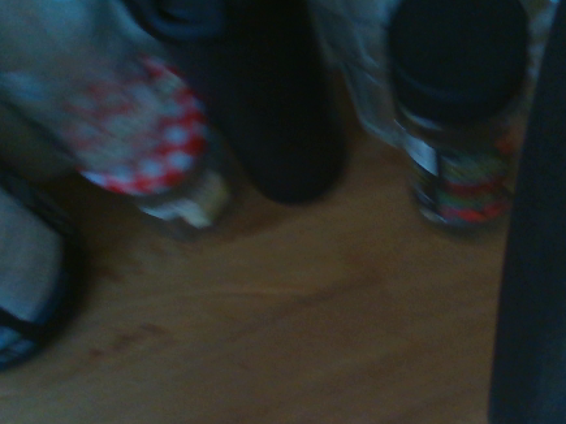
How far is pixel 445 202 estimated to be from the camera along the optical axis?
17.70 inches

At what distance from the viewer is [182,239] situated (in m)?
0.53

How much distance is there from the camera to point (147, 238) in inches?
20.88

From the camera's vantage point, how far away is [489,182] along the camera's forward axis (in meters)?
0.43

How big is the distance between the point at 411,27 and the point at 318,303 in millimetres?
204

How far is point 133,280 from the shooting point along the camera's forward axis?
0.52 meters

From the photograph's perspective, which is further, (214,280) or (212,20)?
(214,280)

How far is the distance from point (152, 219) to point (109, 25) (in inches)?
6.16

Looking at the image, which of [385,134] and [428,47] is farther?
[385,134]

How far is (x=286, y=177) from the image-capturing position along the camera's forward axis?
1.587 feet

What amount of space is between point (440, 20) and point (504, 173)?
0.11 meters

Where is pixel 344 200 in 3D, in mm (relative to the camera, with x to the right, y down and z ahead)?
(40, -7, 520)

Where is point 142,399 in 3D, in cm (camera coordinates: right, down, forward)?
(-8.7, 11.6, 48.7)

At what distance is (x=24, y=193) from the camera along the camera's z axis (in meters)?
0.46

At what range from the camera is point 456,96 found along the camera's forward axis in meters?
0.34

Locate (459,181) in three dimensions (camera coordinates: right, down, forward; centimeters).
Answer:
(9.5, -1.6, 42.0)

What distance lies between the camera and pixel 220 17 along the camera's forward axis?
1.093 ft

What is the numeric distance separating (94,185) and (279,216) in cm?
13.4

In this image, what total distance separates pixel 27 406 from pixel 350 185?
0.816 feet

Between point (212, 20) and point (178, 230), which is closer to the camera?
point (212, 20)
